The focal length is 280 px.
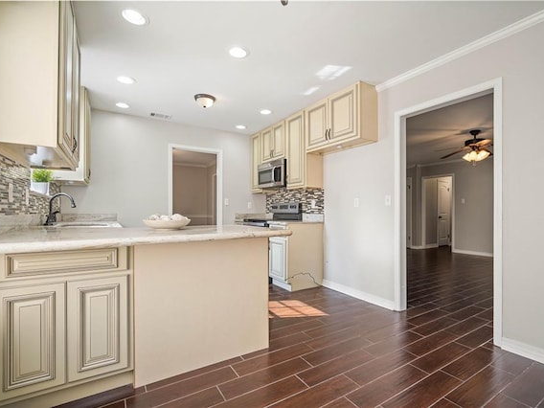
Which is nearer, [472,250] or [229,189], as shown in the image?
[229,189]

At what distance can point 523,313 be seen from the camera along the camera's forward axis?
2003 millimetres

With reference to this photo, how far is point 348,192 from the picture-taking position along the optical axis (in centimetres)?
352

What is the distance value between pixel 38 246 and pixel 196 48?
1.90 meters

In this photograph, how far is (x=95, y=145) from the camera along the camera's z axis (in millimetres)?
3875

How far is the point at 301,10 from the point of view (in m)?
1.88

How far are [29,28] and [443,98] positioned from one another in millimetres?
2952

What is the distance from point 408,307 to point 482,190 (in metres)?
4.96

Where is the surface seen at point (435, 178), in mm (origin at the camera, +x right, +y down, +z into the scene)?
(4502, -699, 7683)

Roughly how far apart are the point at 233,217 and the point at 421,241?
5488mm

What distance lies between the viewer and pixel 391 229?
2.96m

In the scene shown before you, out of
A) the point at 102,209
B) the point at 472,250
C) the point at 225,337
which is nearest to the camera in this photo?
the point at 225,337

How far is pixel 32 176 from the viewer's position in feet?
8.72

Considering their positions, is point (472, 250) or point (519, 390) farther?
point (472, 250)

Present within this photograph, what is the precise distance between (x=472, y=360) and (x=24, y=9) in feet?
11.0

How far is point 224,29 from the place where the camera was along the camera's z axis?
210 centimetres

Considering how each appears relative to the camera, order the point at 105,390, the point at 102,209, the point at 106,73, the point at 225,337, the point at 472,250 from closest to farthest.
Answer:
the point at 105,390 < the point at 225,337 < the point at 106,73 < the point at 102,209 < the point at 472,250

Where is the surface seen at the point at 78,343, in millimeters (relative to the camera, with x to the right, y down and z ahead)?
(-1012, 728, 1492)

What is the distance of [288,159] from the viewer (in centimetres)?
415

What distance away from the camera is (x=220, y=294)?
1932mm

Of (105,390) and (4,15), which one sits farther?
(105,390)

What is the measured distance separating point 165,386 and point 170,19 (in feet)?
7.88

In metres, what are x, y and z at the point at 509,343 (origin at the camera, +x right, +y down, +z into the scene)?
(1.76, 1.03, 2.06)
